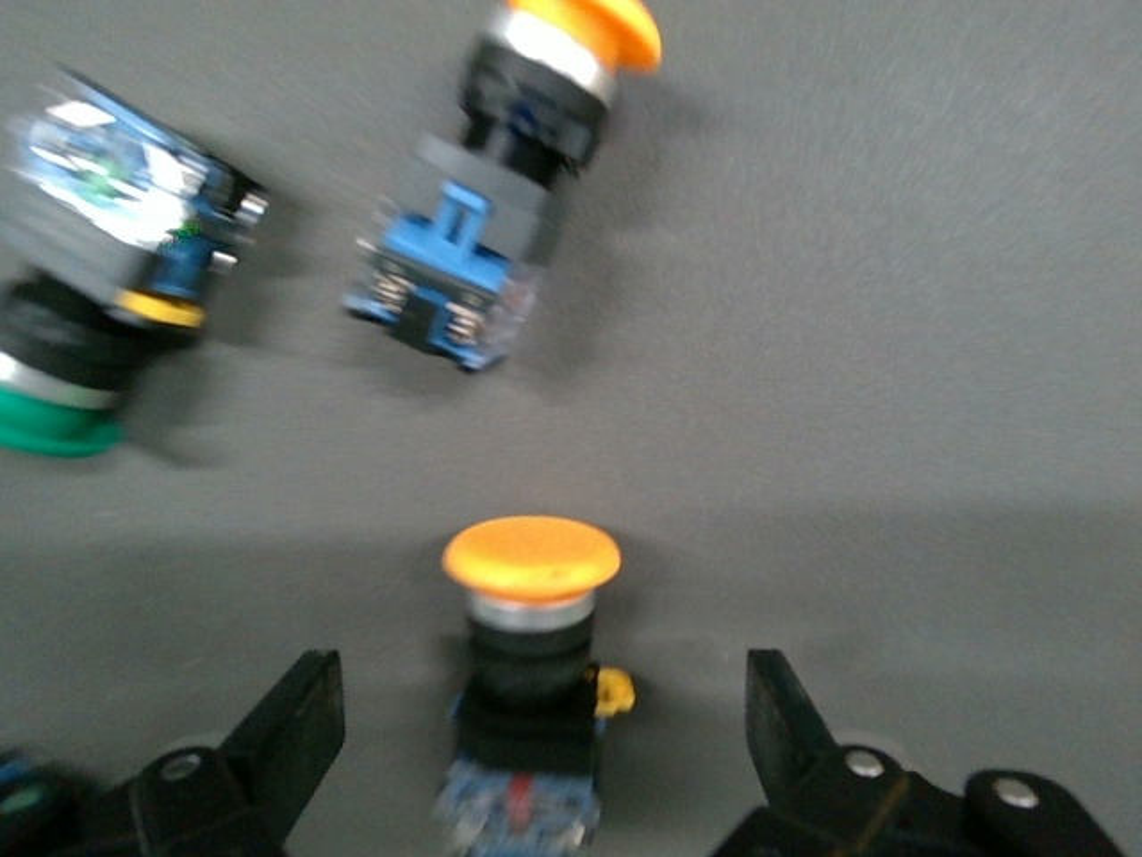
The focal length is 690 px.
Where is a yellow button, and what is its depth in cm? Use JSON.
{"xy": [532, 557], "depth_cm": 15.3}
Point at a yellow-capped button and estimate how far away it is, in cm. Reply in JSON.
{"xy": [616, 31], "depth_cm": 13.1}
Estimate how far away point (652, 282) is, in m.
0.170
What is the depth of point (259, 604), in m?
0.183
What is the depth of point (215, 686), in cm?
18.6
